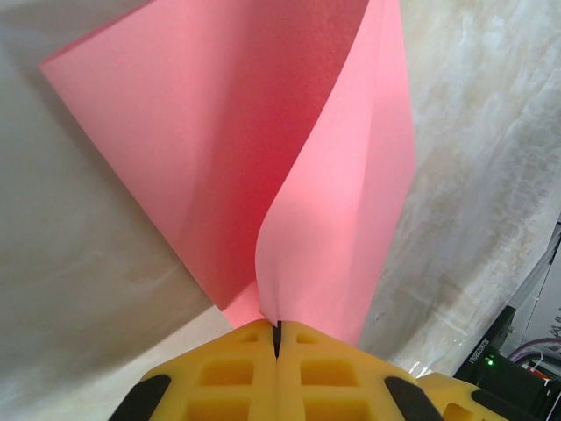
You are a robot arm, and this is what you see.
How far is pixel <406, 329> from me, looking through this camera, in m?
0.220 m.
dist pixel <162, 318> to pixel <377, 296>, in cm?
11.7 cm.
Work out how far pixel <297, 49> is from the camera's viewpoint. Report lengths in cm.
8.8 cm.
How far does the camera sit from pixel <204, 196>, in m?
0.085 m.
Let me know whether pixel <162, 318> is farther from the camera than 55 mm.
Yes.
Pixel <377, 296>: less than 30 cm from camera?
Yes.
